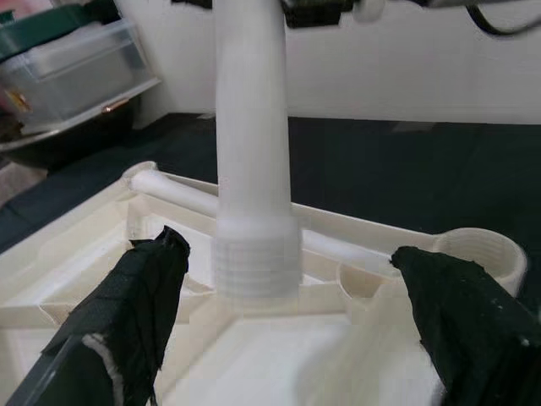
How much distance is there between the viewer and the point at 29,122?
0.712 meters

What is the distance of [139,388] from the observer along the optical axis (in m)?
0.069

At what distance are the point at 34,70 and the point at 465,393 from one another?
85.1cm

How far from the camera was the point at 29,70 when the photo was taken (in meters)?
0.672

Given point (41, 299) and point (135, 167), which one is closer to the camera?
point (41, 299)

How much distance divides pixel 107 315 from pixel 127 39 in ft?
2.856

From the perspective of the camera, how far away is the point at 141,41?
765 millimetres

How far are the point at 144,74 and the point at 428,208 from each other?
0.731m

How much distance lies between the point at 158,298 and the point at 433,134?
459mm

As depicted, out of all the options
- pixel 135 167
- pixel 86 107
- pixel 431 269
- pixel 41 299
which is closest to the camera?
pixel 431 269

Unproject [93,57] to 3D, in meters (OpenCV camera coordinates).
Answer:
(-0.402, -0.324, 0.764)

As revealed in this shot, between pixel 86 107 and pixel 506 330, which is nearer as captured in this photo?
pixel 506 330

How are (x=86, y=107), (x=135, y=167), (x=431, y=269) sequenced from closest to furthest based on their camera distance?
(x=431, y=269)
(x=135, y=167)
(x=86, y=107)

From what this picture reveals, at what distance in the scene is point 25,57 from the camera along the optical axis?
2.173 feet

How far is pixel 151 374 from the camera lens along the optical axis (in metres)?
0.074

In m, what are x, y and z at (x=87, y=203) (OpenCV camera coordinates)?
(-0.254, 0.000, 0.470)

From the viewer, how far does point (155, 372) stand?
0.247 feet

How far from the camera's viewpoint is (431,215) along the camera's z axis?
32.9 centimetres

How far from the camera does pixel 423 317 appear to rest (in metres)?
0.087

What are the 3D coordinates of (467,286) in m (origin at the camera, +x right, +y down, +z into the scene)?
(0.041, 0.018, 0.073)

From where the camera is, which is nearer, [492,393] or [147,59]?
[492,393]

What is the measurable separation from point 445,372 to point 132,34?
0.875 meters
